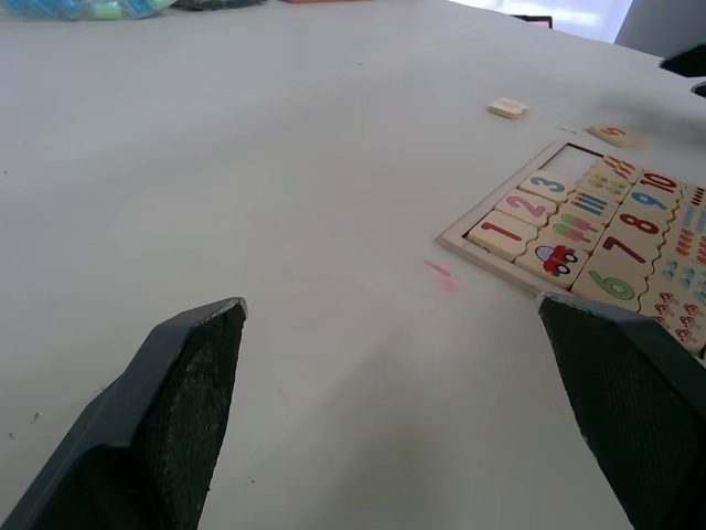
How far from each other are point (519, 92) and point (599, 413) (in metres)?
0.43

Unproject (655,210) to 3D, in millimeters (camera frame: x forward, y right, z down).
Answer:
(269, 190, -33)

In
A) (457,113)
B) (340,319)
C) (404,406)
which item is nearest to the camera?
(404,406)

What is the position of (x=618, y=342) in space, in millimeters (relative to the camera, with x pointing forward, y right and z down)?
(74, 45, 13)

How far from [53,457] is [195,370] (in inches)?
0.87

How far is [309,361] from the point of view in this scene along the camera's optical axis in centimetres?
15.9

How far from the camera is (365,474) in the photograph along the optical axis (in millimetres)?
130

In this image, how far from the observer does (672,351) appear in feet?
0.22

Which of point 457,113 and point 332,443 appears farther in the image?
point 457,113

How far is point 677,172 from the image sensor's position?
33.0 cm

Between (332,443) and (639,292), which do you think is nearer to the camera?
(332,443)

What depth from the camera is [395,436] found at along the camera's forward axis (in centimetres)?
14.0

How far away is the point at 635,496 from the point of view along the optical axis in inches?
2.75

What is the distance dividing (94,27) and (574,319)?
1.775 feet

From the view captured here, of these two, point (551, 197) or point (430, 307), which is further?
point (551, 197)

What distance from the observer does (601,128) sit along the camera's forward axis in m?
0.38

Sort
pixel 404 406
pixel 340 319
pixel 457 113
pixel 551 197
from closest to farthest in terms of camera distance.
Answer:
pixel 404 406 → pixel 340 319 → pixel 551 197 → pixel 457 113

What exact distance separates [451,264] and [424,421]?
0.287 feet

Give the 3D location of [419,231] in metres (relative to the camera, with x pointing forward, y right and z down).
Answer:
(0.230, 0.035, -0.017)

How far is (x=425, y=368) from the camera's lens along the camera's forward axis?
16.3cm

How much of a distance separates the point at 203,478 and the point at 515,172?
27.9cm

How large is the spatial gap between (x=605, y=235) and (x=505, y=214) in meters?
0.06

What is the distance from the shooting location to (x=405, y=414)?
147 mm
